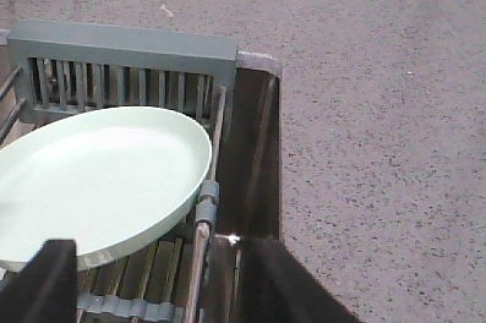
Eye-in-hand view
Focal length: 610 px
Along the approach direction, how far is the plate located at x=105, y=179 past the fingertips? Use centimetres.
30.3 centimetres.
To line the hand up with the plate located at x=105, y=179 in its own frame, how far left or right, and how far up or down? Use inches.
1.7 inches to the left / 4.9 inches down.
